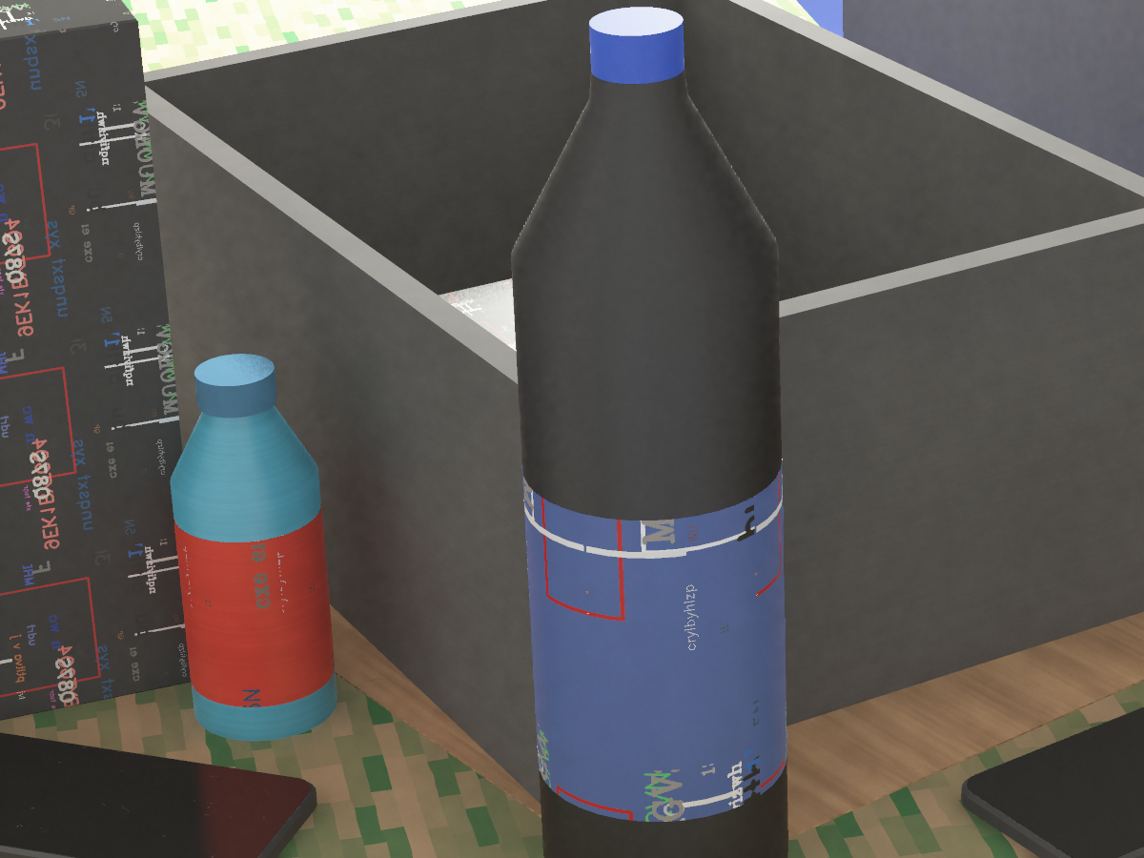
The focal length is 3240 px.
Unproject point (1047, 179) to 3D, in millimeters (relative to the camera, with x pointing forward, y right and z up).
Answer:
(1320, 193, 101)

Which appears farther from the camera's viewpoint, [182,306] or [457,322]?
[182,306]

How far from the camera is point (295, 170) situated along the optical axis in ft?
4.910

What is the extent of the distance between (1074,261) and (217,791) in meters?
0.379

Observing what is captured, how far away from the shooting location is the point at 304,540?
1.227m

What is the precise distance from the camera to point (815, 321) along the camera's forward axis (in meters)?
1.179

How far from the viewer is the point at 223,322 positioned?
1.383 m

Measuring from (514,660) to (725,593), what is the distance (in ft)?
0.443

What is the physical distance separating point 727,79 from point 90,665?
0.451m

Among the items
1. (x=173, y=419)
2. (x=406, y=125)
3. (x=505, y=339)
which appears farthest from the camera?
(x=406, y=125)

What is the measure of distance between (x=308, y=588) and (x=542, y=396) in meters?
0.210

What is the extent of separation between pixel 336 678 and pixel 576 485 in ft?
0.858

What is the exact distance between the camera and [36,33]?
3.841 ft

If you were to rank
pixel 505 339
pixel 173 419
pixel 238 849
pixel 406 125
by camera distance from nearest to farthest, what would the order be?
pixel 238 849
pixel 173 419
pixel 505 339
pixel 406 125

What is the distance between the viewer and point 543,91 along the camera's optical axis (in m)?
1.546

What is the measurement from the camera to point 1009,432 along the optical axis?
4.080ft

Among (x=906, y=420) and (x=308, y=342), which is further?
(x=308, y=342)

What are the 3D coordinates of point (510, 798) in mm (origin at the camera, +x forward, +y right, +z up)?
(1204, -23, -137)

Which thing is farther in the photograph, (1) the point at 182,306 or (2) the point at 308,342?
(1) the point at 182,306

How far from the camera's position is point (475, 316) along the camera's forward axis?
1366 mm

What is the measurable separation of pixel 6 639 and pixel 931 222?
0.438 m

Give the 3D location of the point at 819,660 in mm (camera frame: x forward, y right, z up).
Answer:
(1238, 94, -88)

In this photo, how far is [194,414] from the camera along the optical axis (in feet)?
4.749
